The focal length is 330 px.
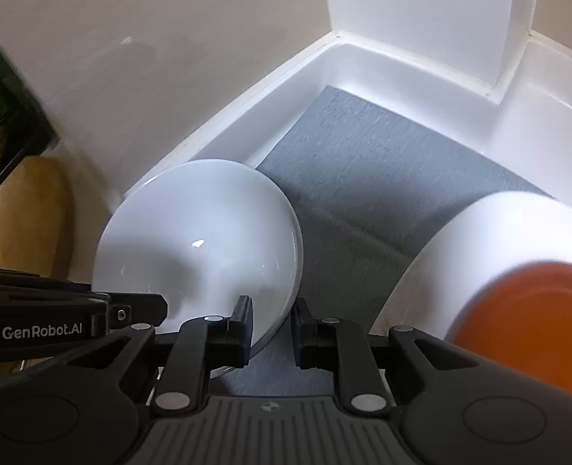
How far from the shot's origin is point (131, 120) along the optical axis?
175mm

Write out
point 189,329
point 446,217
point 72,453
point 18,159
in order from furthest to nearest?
point 18,159
point 446,217
point 189,329
point 72,453

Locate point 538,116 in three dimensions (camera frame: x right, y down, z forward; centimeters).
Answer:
(24.2, -10.9, 23.6)

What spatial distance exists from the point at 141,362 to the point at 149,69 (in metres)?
0.16

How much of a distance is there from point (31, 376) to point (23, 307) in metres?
0.03

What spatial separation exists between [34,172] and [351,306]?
384mm

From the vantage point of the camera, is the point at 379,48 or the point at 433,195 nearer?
the point at 433,195

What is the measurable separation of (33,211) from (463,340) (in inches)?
15.49

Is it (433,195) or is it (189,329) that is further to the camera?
(433,195)

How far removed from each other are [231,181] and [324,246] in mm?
80

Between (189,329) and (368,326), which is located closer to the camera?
(189,329)

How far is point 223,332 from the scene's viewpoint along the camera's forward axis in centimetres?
10.1

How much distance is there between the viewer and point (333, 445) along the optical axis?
4.7 centimetres

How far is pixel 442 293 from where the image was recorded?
0.17 m

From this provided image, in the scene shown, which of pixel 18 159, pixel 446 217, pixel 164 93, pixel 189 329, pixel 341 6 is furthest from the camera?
pixel 18 159

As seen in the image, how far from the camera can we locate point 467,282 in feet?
0.56

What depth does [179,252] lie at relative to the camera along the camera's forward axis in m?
0.18

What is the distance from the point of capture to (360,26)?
0.23 meters

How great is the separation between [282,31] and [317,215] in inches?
5.55

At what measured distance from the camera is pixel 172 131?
203 mm

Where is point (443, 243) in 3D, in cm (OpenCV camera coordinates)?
(8.4, 0.6, 16.4)

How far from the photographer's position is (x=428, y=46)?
0.20 metres

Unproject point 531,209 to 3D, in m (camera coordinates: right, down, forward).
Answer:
(0.146, -0.013, 0.158)
